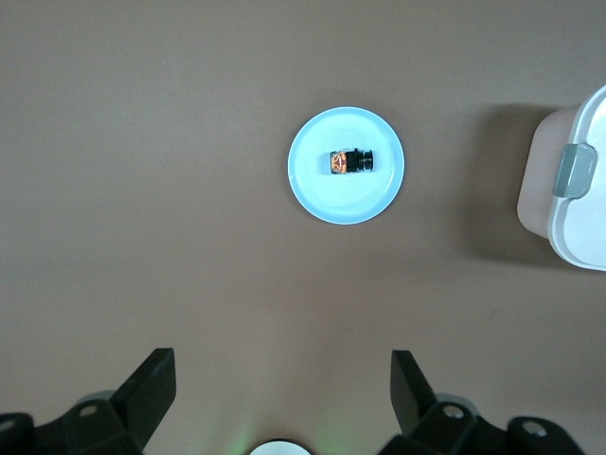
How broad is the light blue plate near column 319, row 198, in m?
Maybe 0.186 m.

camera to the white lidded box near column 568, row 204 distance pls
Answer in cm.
About 45.4 cm from the camera.

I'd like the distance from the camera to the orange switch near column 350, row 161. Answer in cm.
The depth is 57.6 cm.

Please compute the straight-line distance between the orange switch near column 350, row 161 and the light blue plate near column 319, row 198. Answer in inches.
They're about 3.2 in apart.

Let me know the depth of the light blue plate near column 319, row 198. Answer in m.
Somewhere near 0.609 m.

